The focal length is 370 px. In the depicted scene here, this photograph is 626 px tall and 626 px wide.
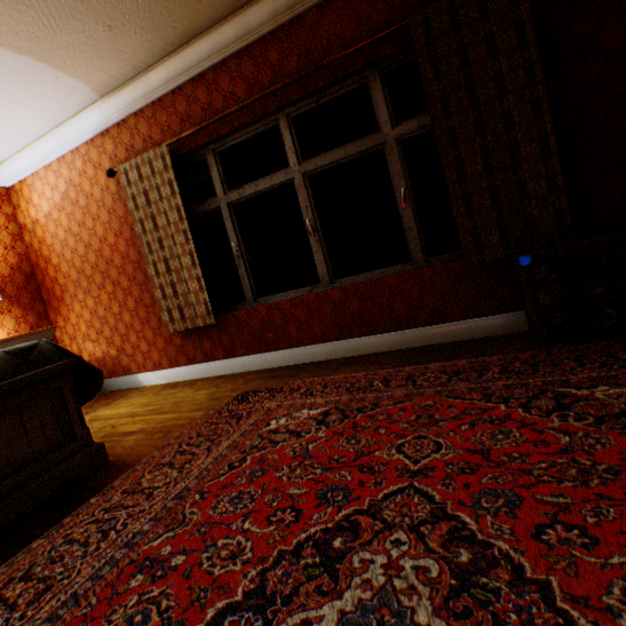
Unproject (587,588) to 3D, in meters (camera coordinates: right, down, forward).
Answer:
(0.64, 0.65, 0.92)

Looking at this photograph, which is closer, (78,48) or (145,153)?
(78,48)

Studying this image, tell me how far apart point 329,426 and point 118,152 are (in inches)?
149

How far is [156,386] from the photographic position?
4.39 m

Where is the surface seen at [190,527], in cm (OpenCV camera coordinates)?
(-50, 86, 152)

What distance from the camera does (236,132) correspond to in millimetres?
3449

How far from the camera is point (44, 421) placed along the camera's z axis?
7.27 ft

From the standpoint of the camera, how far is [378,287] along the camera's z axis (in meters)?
3.23

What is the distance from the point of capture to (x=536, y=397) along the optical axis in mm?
1834

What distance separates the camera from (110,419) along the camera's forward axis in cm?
350

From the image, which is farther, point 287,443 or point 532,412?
point 287,443

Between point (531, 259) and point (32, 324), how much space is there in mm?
5653

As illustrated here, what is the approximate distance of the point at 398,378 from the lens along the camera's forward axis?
2.54m

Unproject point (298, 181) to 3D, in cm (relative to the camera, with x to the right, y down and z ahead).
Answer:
(-14, -124, 337)

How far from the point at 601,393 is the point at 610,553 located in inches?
38.0

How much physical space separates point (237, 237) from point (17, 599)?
3.02 meters

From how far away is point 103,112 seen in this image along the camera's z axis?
381 cm

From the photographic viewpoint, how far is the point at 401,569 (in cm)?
109

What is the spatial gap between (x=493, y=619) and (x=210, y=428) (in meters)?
2.02

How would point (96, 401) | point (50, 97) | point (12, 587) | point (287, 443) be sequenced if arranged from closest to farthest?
point (12, 587), point (287, 443), point (50, 97), point (96, 401)

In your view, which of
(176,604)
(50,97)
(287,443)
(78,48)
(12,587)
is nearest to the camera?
(176,604)

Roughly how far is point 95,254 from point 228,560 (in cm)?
422

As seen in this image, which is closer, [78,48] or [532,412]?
[532,412]
